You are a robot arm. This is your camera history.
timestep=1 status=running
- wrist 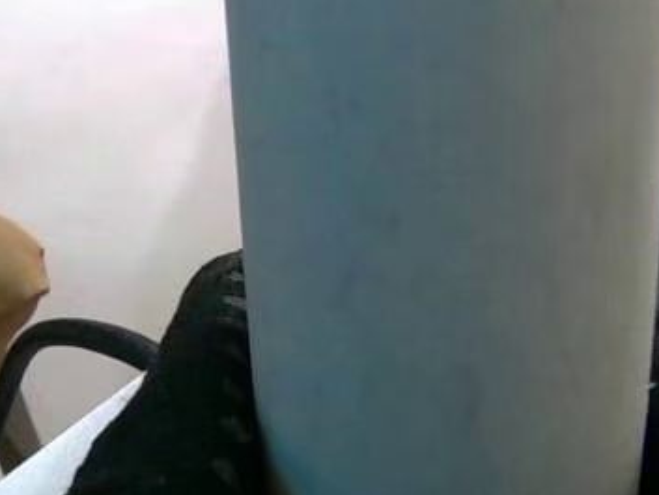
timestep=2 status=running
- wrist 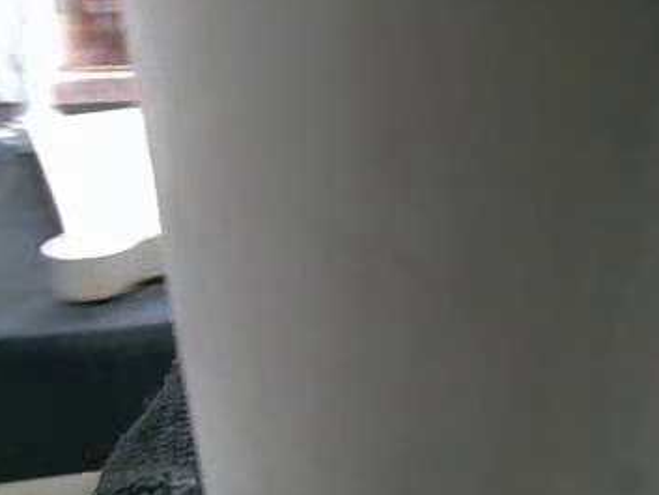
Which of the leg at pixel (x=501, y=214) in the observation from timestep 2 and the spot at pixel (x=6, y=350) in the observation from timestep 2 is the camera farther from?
The spot at pixel (x=6, y=350) in the observation from timestep 2 sits farther back.
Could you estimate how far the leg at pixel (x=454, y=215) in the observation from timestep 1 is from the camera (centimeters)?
Close to 5.3 cm.
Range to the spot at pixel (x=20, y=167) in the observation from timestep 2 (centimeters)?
The camera is 86.4 cm from the spot at pixel (x=20, y=167) in the observation from timestep 2.
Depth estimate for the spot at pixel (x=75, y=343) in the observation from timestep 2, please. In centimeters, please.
I'd say 45.7 cm.
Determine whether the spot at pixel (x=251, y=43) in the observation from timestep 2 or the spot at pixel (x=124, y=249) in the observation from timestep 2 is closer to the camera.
The spot at pixel (x=251, y=43) in the observation from timestep 2 is in front.
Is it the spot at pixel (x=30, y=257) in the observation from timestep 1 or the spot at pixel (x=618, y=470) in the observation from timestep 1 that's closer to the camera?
That would be the spot at pixel (x=618, y=470) in the observation from timestep 1.
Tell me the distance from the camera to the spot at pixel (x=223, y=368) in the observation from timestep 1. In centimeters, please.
6.8 cm, roughly.
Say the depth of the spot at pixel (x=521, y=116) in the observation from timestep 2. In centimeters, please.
4.6 cm, roughly.
